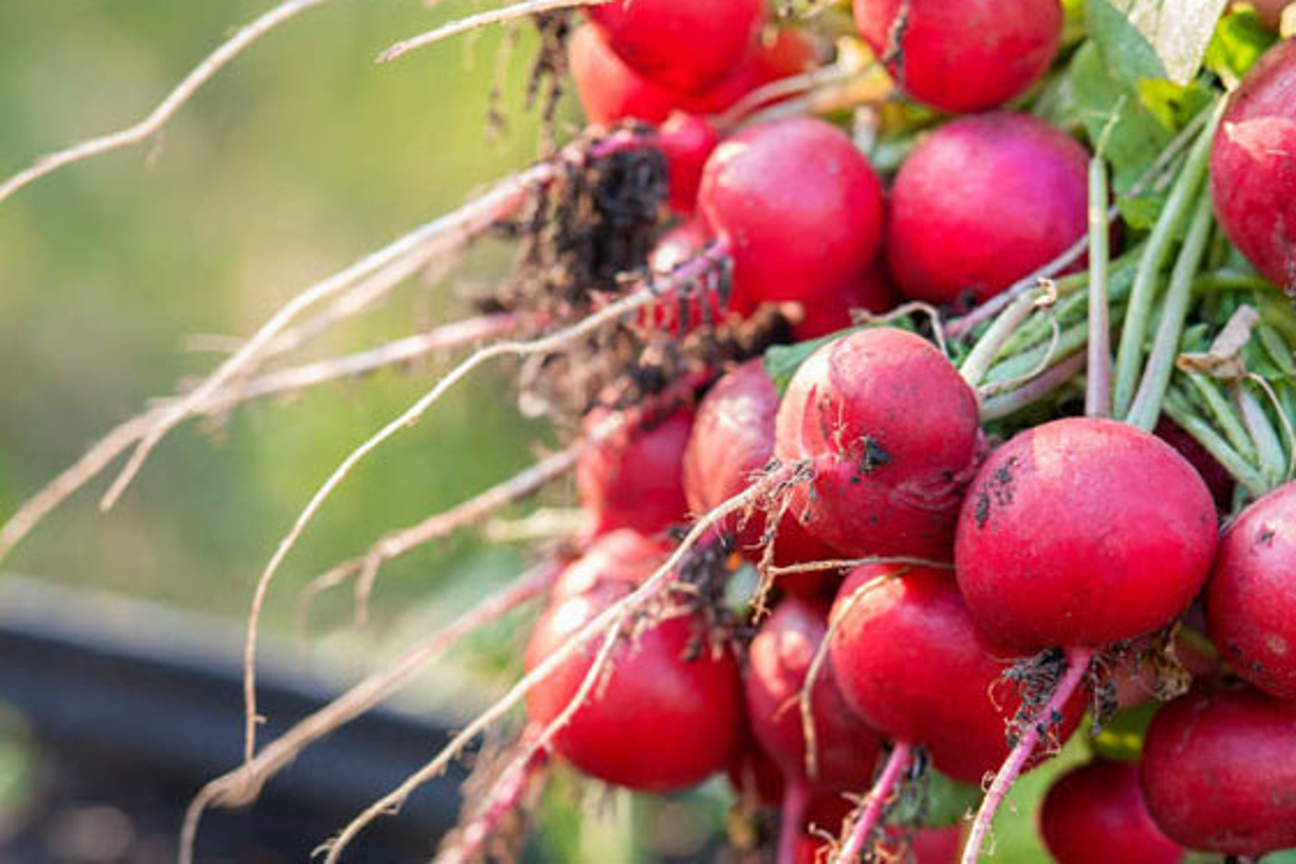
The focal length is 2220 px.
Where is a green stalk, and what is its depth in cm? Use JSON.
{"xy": [1156, 269], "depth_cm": 31.0}
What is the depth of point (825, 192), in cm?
32.8
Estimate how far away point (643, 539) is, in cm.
35.1
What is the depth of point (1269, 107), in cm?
29.8
